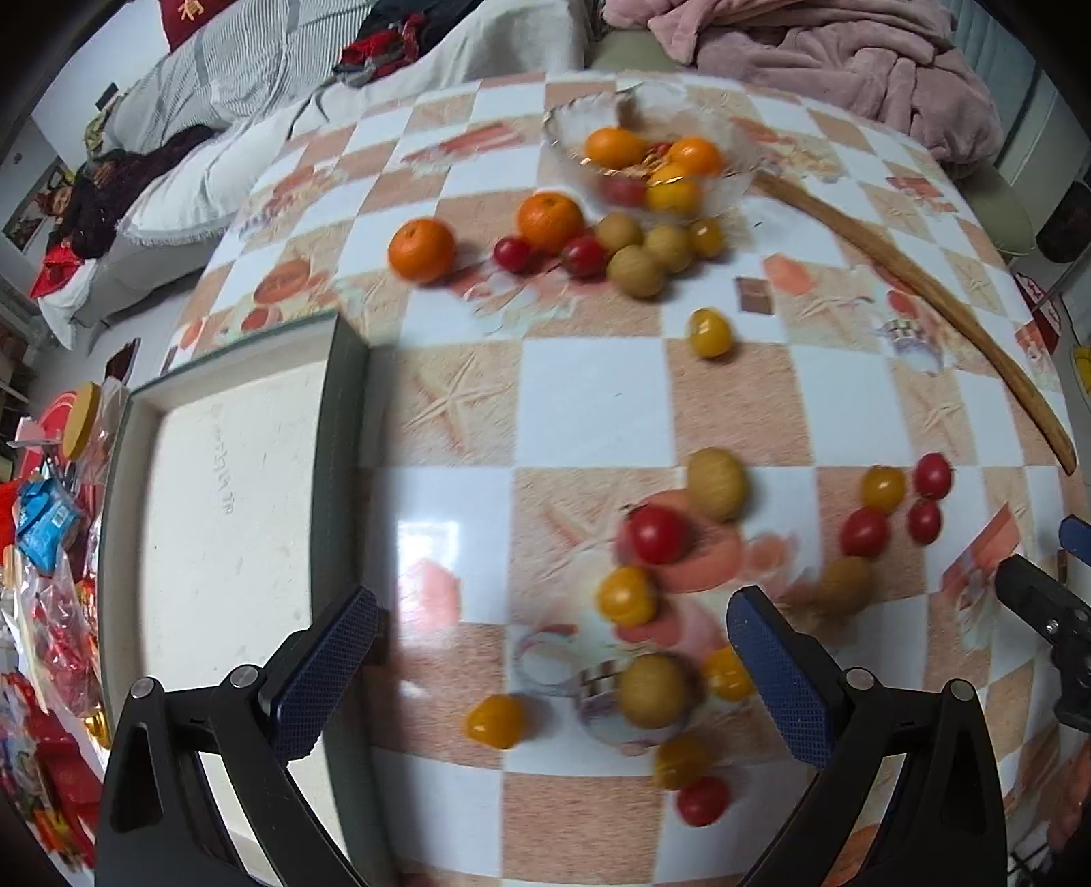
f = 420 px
Prompt: i wonder if the yellow tomato seen at (626,602) is wider than 10 mm
True or false?
Response: true

Prompt: Which one is deeper in the image, the bowl or the yellow tomato seen at (626,602)?
Response: bowl

Prompt: Quick check: how far is the yellow tomato seen at (626,602) from the bowl seen at (661,112) (mm)? Leave out the unit.
Response: 306

